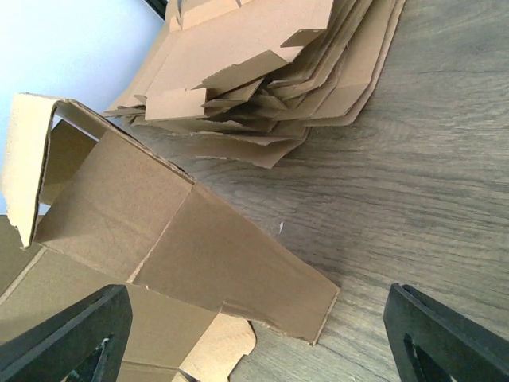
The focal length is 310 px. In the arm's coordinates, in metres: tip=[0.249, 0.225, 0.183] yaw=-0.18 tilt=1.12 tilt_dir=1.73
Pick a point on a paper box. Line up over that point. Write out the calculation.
Paper box: at (128, 215)
Spot straight below the gripper: (397, 352)
Gap right in the picture ≈ -0.046 m
Gap up in the picture ≈ 0.033 m
Picture right, in the arm's axes = (cos(yaw), sin(yaw)) = (cos(-0.18), sin(-0.18)) = (0.984, -0.179)
Picture up, in the arm's axes = (-sin(yaw), cos(yaw)) = (0.179, 0.984)
Move = gap right × picture right + gap up × picture up = -0.046 × (0.984, -0.179) + 0.033 × (0.179, 0.984) = (-0.039, 0.041) m
Target = tip + move = (0.249, 0.225) + (-0.039, 0.041) = (0.210, 0.266) m
Distance to move = √((-0.039)² + 0.041²) = 0.057 m
Lined up already (within 0.02 m)? 0.057 ≥ 0.02, so no
